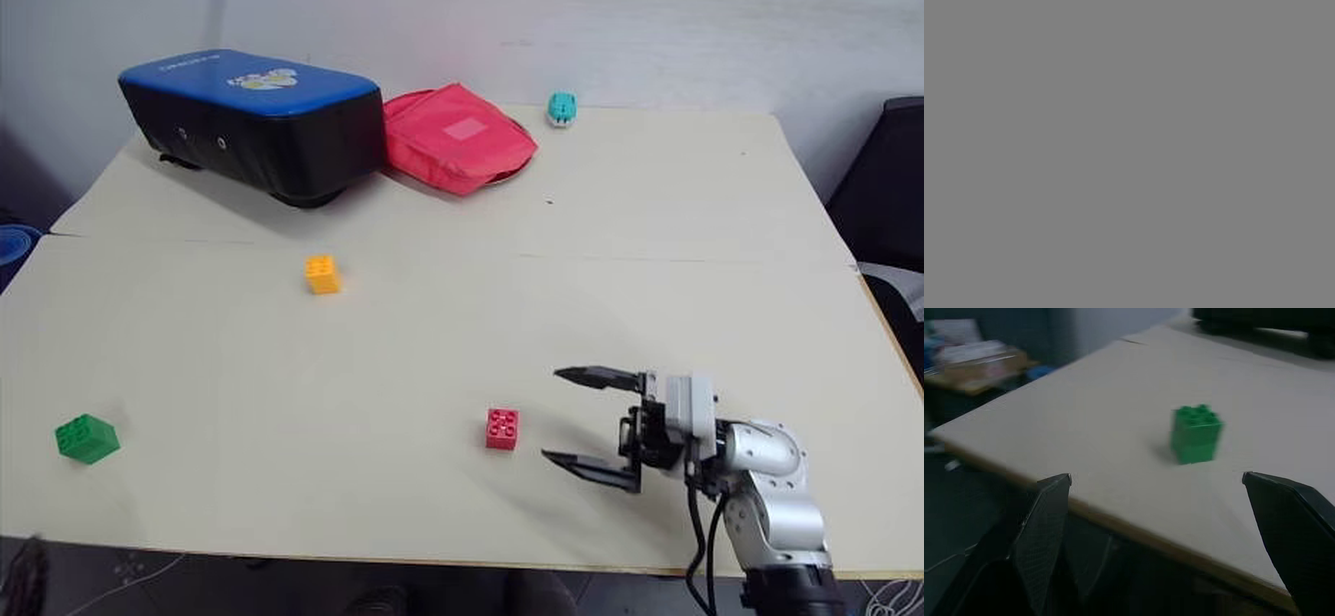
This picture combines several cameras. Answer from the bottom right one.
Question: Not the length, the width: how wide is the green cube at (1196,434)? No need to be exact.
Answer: Approximately 4 cm.

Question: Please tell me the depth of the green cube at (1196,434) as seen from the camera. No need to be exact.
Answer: Approximately 19 cm.

